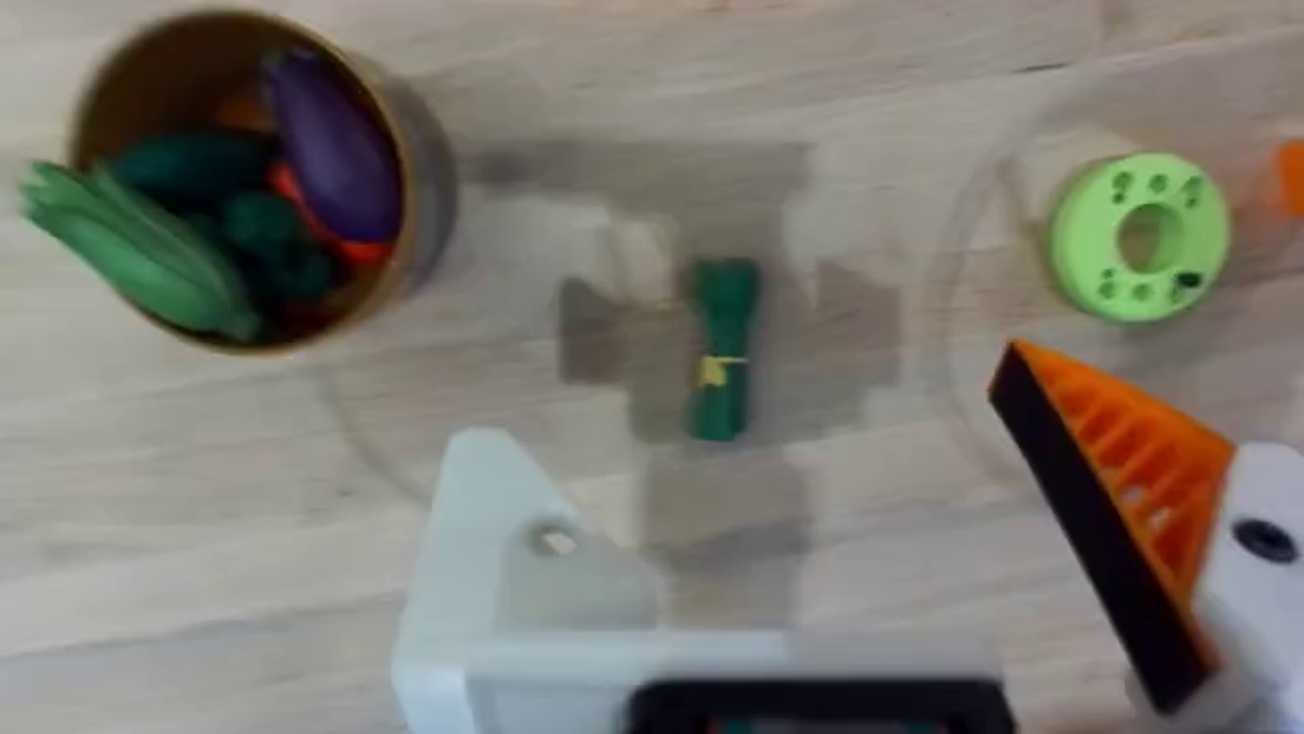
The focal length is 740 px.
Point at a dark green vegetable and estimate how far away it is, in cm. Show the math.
Pixel: (722, 349)
Edges: (721, 440), (726, 258)
Apparent size = √((726 − 721)² + (440 − 258)²) = 182 px
Actual size ≈ 10.0 cm
Distance from the camera = focal length × actual size ÷ apparent size = 740 × 10.0 ÷ 182 = 40.7 cm
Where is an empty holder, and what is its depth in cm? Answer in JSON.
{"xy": [1093, 241], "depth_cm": 40.4}
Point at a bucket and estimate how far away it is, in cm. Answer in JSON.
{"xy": [243, 174], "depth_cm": 36.3}
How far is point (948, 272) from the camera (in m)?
0.427
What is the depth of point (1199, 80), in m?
0.425
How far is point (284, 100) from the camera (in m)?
0.328
